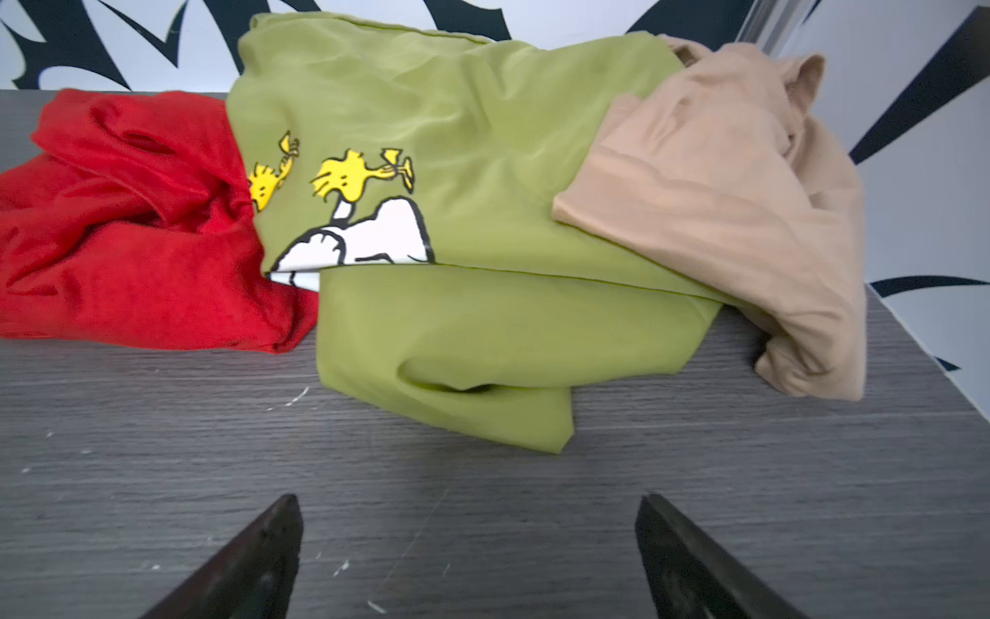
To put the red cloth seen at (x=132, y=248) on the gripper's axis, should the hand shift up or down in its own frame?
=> up
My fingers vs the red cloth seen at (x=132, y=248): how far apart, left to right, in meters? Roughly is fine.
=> 0.15 meters to the left
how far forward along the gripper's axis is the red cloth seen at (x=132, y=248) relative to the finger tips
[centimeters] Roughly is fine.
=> 9 centimeters
